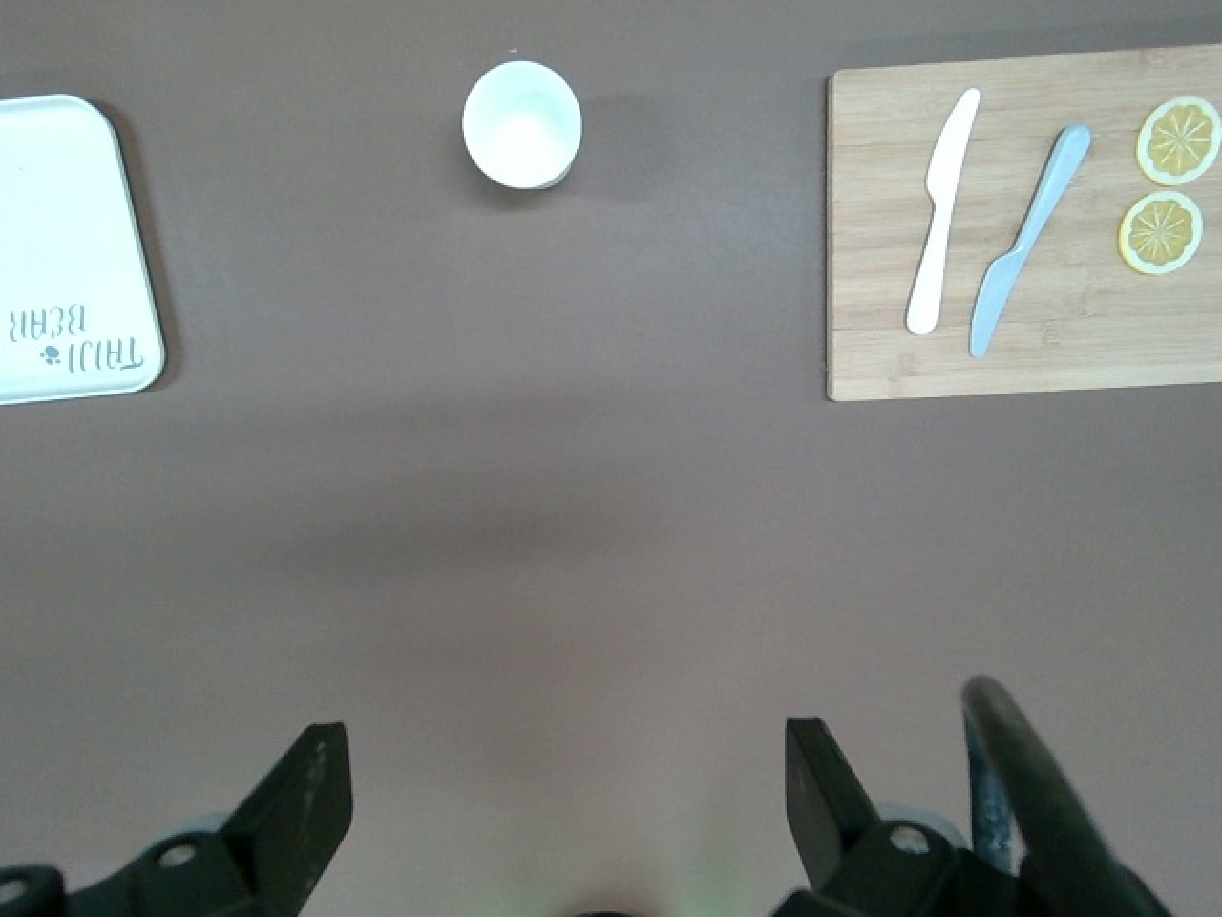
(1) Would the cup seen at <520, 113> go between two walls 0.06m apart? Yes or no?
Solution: no
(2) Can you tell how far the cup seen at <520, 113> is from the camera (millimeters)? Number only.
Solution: 528
